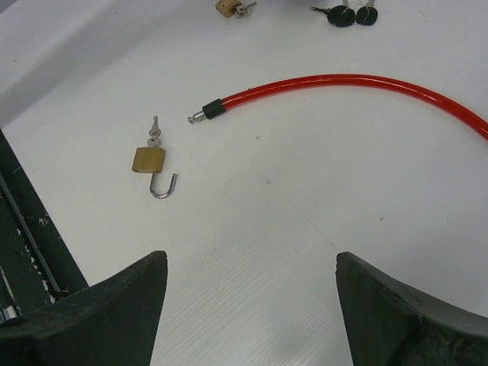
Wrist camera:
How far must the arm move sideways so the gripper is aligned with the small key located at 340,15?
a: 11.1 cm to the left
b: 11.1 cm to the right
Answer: b: 11.1 cm to the right
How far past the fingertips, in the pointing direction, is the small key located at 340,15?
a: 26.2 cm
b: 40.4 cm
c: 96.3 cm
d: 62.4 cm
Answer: b: 40.4 cm
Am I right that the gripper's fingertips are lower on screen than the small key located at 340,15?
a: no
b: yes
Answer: b: yes
